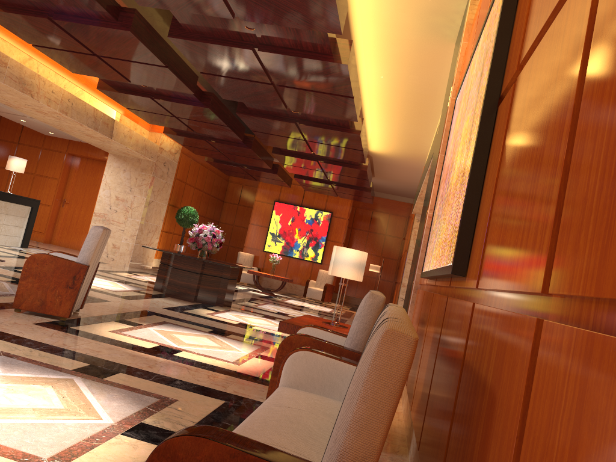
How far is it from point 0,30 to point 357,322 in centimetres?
794

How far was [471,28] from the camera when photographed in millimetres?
5435

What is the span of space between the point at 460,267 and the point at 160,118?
9705 millimetres

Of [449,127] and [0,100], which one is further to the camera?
[0,100]

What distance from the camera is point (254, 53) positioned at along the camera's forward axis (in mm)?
6191

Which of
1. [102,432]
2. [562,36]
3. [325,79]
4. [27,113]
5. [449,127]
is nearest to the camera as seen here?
[562,36]

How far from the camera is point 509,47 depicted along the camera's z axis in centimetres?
221

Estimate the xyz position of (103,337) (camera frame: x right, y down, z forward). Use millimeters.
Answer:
(-1849, 1160, 4826)

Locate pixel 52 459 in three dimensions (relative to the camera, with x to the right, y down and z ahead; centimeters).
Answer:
(-109, 107, 227)

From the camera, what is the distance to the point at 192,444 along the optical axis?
4.20 feet

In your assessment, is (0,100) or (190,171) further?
(190,171)

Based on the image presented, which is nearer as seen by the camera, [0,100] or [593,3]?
[593,3]

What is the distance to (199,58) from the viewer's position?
676cm

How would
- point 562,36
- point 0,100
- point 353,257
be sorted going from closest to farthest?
point 562,36 → point 353,257 → point 0,100

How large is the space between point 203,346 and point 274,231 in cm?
1226

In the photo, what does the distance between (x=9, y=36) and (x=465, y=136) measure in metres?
8.41

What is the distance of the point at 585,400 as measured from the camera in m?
0.75

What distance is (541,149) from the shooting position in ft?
4.27

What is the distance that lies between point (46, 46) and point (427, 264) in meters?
6.63

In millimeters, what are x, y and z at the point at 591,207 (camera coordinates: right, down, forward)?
(468, -4, 879)

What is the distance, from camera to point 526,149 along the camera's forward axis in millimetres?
1483

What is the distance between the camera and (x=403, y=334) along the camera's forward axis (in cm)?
134

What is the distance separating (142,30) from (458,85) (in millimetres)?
3905
